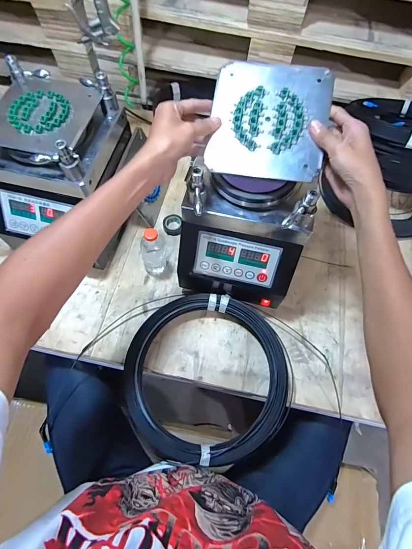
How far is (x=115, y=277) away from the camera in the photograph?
69.9 cm

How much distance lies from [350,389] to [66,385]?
598mm

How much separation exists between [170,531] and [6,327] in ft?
0.808

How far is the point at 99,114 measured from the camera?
58.4 centimetres

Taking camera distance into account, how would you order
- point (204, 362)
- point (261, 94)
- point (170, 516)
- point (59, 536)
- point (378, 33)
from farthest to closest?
point (378, 33), point (204, 362), point (261, 94), point (170, 516), point (59, 536)

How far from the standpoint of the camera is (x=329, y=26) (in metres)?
0.761

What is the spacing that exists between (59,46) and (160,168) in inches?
35.62

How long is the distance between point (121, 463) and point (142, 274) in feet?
1.259

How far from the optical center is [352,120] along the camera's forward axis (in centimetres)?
40.8

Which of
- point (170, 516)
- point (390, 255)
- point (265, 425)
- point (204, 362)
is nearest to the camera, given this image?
point (170, 516)

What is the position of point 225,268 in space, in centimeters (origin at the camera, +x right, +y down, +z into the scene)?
(3.8, -1.2, 56.9)

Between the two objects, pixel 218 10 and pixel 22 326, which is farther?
pixel 218 10

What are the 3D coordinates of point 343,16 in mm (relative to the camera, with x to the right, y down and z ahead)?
(364, -683, 791)

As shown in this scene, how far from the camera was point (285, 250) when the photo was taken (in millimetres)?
531

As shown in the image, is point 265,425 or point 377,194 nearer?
point 377,194

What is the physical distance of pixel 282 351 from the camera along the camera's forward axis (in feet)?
1.953

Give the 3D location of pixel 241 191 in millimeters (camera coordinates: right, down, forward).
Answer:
(59, -137, 491)

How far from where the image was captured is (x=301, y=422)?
0.626 metres

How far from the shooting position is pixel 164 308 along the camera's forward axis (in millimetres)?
625

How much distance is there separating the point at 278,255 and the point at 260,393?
0.283 m

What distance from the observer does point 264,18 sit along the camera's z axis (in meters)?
0.749

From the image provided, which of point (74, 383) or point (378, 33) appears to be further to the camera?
point (378, 33)

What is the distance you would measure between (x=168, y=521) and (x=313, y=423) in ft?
1.433
